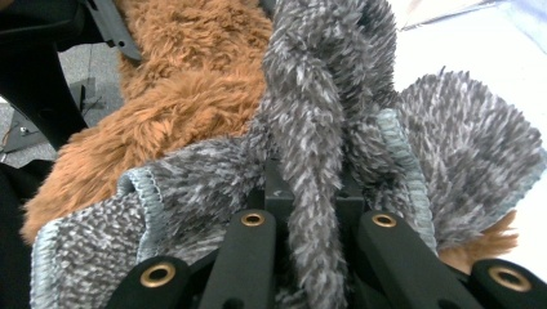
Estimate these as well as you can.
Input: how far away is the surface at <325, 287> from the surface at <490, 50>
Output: 32.8 cm
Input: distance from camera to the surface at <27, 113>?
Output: 41.4 cm
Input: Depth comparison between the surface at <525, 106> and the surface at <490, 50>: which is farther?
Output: the surface at <490, 50>
